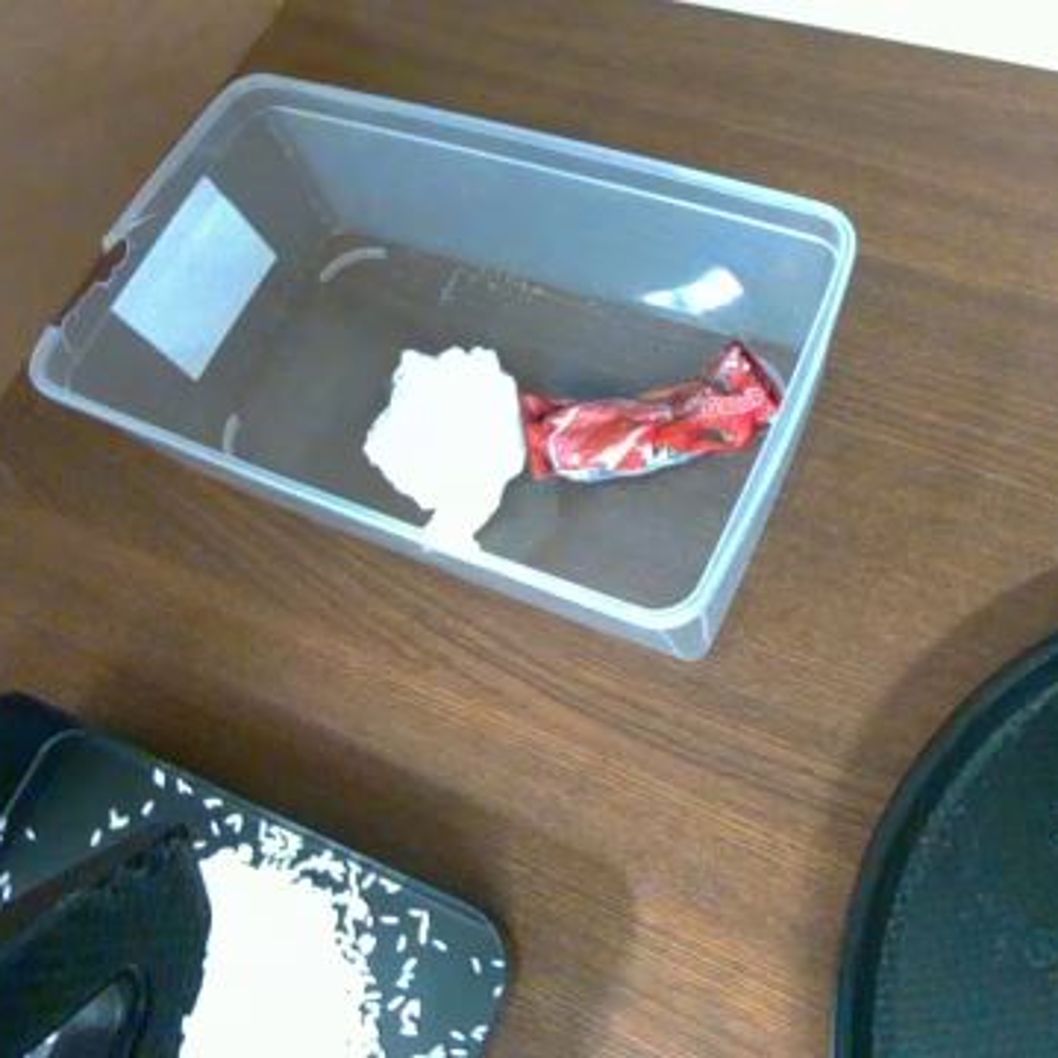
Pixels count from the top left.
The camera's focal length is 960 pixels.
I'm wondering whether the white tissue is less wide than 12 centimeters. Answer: Yes
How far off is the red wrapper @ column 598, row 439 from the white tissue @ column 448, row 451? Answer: Estimated: 7.1 centimeters.
